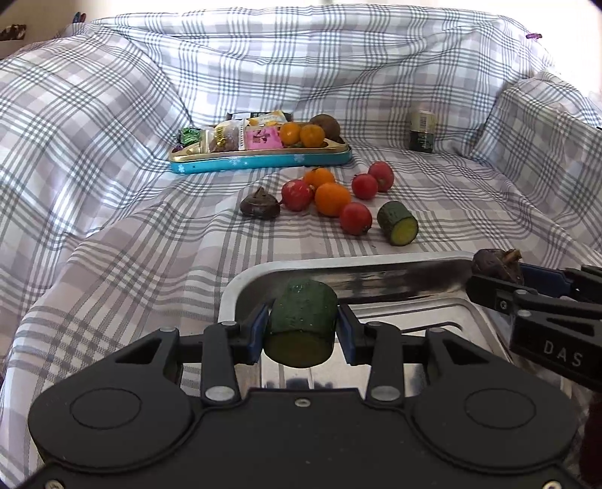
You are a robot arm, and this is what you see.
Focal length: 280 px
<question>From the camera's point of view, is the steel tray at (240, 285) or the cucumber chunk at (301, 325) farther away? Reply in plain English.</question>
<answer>Of the two, the cucumber chunk at (301, 325) and the steel tray at (240, 285), the farther is the steel tray.</answer>
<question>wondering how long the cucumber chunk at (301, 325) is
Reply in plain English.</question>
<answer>At its longest, the cucumber chunk at (301, 325) measures roughly 46 mm.</answer>
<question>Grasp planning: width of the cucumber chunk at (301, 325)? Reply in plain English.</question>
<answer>The cucumber chunk at (301, 325) has a width of 31 mm.</answer>
